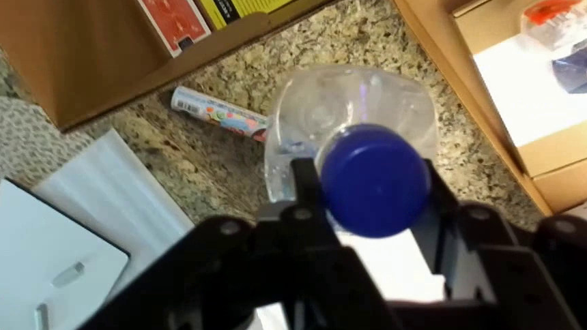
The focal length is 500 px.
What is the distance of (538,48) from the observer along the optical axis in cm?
55.9

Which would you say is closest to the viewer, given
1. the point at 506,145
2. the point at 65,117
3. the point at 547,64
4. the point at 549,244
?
the point at 549,244

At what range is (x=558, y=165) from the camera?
617 mm

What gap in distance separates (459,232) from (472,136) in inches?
21.58

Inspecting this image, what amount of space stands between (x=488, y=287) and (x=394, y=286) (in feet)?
1.544

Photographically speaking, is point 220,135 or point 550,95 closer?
point 550,95

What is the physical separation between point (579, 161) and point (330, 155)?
566 millimetres

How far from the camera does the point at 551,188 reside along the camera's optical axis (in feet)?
2.143

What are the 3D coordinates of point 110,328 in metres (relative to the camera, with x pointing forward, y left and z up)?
(0.089, 0.032, -0.029)

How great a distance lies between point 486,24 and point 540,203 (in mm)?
239

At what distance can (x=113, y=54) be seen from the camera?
1.797 ft

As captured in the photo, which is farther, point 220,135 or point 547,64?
point 220,135

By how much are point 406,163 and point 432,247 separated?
0.025 m

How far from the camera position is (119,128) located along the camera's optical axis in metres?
0.597

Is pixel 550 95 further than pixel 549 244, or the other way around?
pixel 550 95

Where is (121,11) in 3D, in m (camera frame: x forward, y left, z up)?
(0.593, 0.208, 0.186)

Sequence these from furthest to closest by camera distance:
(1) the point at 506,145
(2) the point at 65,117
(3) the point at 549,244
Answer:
1. (1) the point at 506,145
2. (2) the point at 65,117
3. (3) the point at 549,244

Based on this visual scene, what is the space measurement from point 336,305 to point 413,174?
7.0 cm

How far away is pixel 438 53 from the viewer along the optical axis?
1.928 ft

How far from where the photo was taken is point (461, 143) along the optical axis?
0.648m

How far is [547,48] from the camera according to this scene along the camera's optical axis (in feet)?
1.521

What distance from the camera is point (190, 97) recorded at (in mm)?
613

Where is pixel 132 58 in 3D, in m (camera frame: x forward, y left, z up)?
(0.581, 0.190, 0.126)
